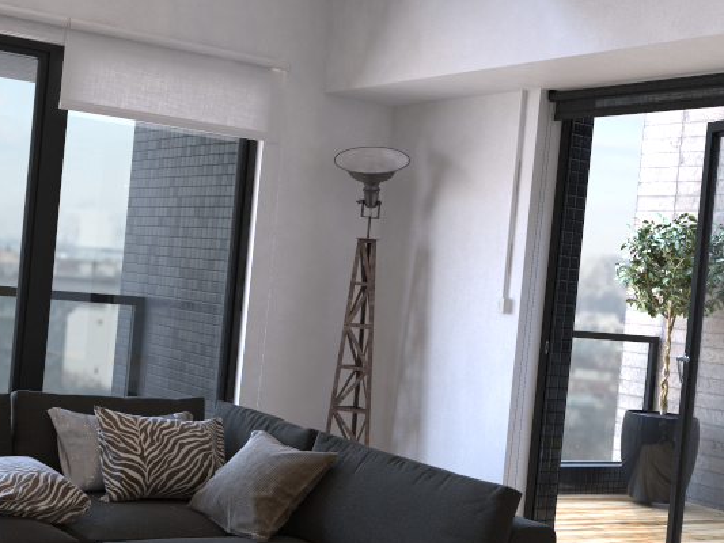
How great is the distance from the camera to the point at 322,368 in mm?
5557

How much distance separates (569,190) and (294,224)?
4.04ft

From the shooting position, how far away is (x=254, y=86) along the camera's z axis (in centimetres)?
527

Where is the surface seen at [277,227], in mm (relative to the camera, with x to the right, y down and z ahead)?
(-378, -197, 5385)

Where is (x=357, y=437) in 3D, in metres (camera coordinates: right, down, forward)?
(-0.02, 0.75, 5.43)

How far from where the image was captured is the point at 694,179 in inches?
327

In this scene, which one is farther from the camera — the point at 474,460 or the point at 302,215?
the point at 302,215

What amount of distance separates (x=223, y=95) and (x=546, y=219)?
57.9 inches

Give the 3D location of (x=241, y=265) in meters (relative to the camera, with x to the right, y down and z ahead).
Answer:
(-0.54, -0.03, 5.34)

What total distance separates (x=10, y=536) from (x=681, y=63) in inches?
106

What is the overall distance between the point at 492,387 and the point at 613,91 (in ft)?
4.19

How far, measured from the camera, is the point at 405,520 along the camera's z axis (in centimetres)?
349

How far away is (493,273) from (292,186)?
101cm

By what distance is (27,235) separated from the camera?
4789 millimetres

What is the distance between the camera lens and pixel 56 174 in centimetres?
483

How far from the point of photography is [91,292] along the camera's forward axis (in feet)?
16.3

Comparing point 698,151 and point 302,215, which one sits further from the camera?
point 698,151

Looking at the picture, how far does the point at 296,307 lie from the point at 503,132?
1216mm

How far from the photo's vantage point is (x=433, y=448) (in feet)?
17.3

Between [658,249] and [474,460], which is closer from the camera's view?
[474,460]

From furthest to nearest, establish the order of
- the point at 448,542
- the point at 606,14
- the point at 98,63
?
the point at 98,63
the point at 606,14
the point at 448,542

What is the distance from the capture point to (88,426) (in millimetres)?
4229

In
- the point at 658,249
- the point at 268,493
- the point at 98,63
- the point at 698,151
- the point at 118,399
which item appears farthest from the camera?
the point at 698,151
